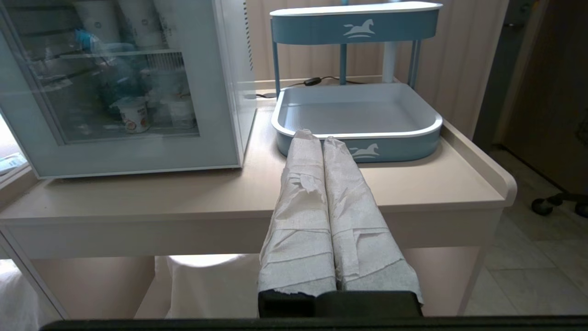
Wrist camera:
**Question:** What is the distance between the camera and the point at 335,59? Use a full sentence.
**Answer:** Along the camera's viewing axis, the point at 335,59 is 101.0 centimetres out.

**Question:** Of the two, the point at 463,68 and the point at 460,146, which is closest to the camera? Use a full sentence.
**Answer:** For the point at 463,68 versus the point at 460,146, closer to the camera is the point at 460,146.

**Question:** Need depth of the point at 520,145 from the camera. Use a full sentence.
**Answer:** The distance between the lens and the point at 520,145 is 221.5 centimetres.

